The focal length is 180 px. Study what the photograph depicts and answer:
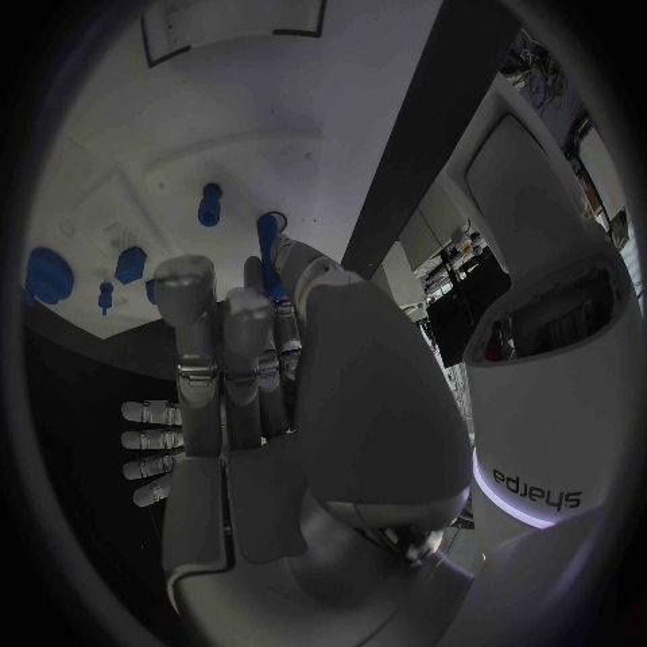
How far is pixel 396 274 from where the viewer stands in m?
1.445

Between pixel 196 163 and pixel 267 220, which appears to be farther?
pixel 267 220

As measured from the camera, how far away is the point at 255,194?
10.6 cm

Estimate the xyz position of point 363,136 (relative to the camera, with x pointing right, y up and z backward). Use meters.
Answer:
(0.029, 0.099, -0.095)

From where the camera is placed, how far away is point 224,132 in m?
0.068

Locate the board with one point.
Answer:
(134,162)

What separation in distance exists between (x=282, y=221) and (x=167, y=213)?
87mm

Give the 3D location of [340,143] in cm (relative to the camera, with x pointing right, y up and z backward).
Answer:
(1.4, 9.4, -9.6)

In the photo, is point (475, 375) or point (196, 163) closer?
point (196, 163)

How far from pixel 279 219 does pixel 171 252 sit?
0.310 ft

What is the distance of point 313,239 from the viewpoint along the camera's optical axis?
0.556 ft

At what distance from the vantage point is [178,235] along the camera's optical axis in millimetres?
106

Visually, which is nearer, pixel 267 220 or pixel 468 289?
pixel 267 220

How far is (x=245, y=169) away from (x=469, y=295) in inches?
44.44

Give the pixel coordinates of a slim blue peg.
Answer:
(266, 258)

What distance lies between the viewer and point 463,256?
31.16 inches

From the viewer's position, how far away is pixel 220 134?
6.7 cm

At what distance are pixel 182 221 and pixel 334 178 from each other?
11.4cm

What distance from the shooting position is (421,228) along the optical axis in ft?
3.007
